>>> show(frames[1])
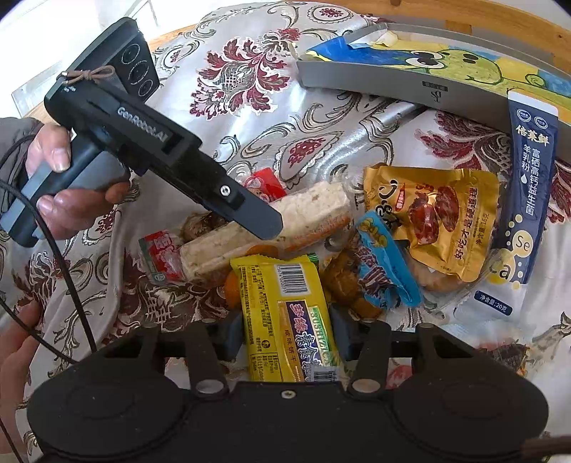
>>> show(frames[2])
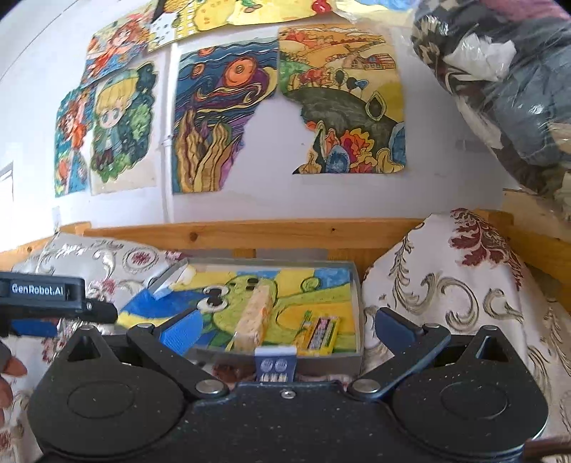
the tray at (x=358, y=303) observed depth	369 mm
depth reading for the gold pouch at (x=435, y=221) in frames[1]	131 mm
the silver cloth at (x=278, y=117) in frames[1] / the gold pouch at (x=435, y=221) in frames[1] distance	228 mm
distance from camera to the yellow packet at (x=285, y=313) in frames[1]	122 mm
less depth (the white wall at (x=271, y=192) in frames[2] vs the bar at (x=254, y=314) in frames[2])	the bar
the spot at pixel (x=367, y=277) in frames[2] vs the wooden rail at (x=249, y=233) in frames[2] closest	the spot at pixel (x=367, y=277) in frames[2]
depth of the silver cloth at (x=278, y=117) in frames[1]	288 mm
